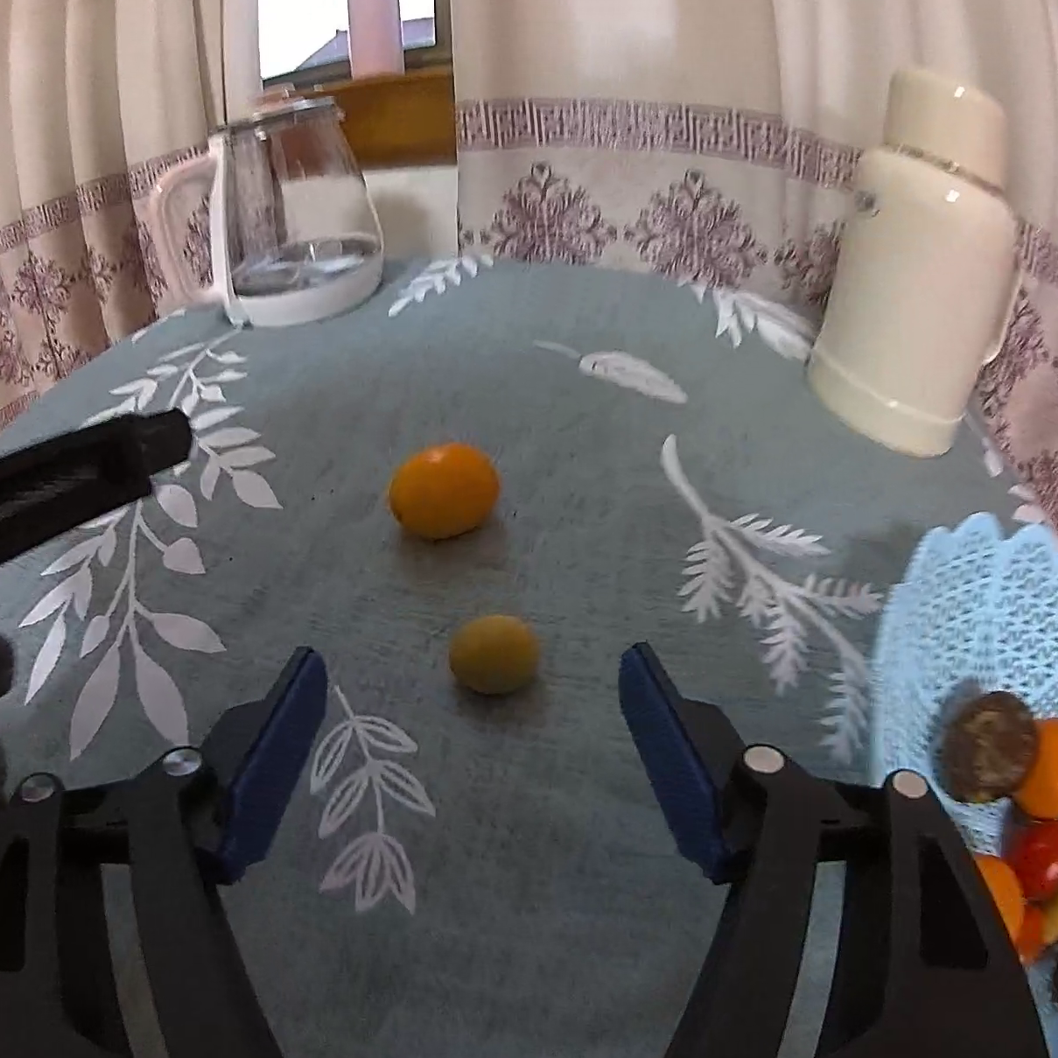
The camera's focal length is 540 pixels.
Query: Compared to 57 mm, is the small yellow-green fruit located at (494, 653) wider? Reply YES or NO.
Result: NO.
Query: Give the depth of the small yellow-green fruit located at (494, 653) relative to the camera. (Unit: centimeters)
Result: 16.1
